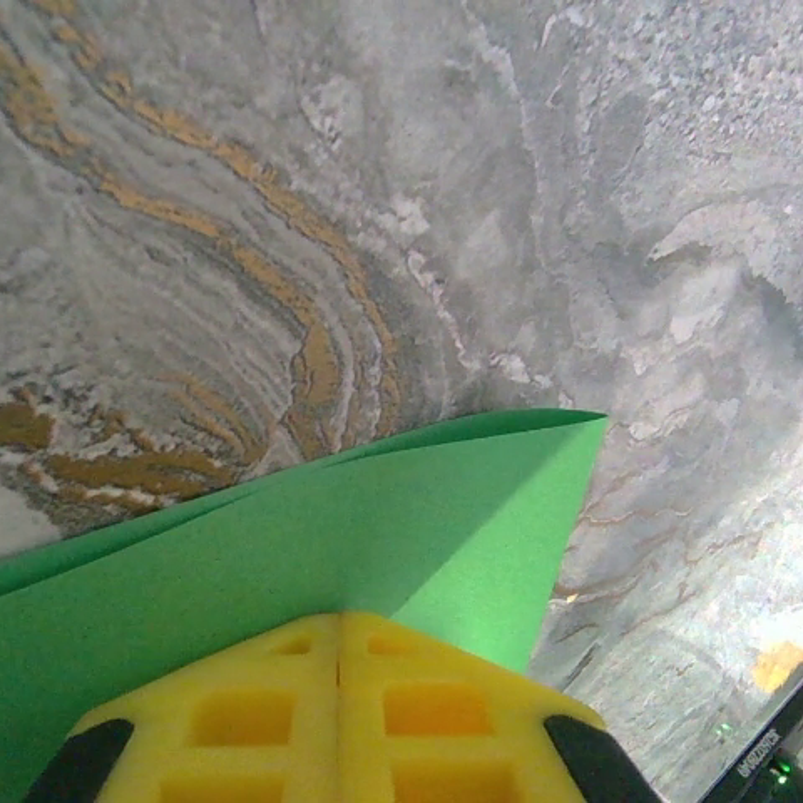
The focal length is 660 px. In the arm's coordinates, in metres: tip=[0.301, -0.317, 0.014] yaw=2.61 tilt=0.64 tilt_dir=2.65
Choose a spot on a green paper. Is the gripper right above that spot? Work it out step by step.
Green paper: at (435, 527)
Going straight down, the gripper lands at: (327, 644)
Error right in the image ≈ 0.016 m
Error up in the image ≈ 0.015 m
Image right, in the arm's axes = (cos(yaw), sin(yaw)) = (cos(2.61), sin(2.61)) = (-0.862, 0.507)
Image up, in the arm's axes = (-sin(yaw), cos(yaw)) = (-0.507, -0.862)
Move = error right × image right + error up × image up = 0.016 × (-0.862, 0.507) + 0.015 × (-0.507, -0.862) = (-0.021, -0.005) m
New position = tip + move = (0.301, -0.317) + (-0.021, -0.005) = (0.280, -0.322) m
Distance to move = √((-0.021)² + (-0.005)²) = 0.022 m
Lined up (within 0.02 m)? 0.022 ≥ 0.02, so no
